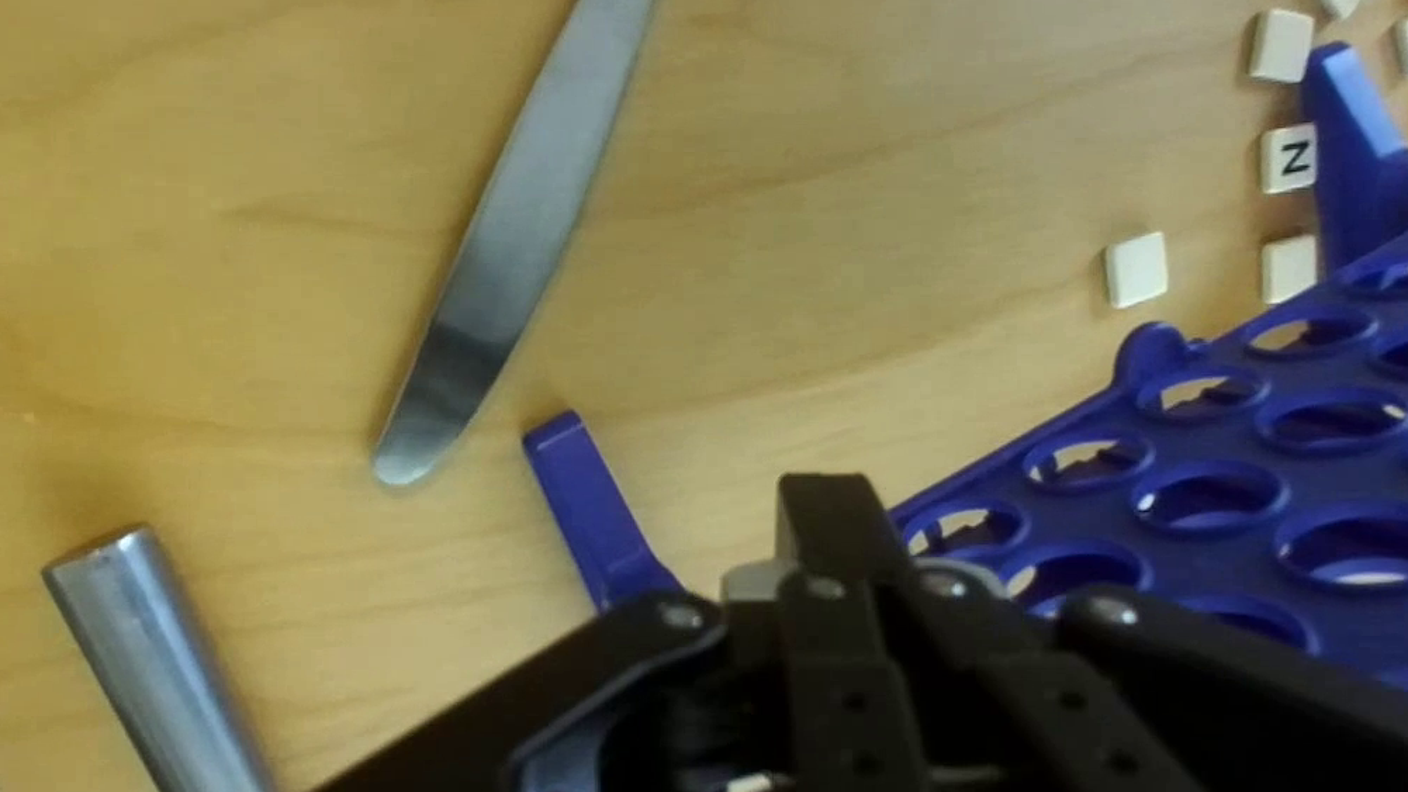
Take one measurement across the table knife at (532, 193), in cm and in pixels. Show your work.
Physical size ≈ 2.2 cm
Endpoints: (491, 175), (578, 213)
Apparent size = √((578 − 491)² + (213 − 175)²) = 95 px
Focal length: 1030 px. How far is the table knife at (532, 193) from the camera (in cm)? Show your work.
Depth = focal length × physical size ÷ apparent size = 1030 × 2.2 ÷ 95 = 23.9 cm
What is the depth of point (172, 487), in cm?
23.1
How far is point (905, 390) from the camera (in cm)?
29.2
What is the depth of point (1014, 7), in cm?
28.0
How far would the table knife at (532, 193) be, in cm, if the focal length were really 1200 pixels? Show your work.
Depth = focal length × physical size ÷ apparent size = 1200 × 2.2 ÷ 95 = 27.8 cm
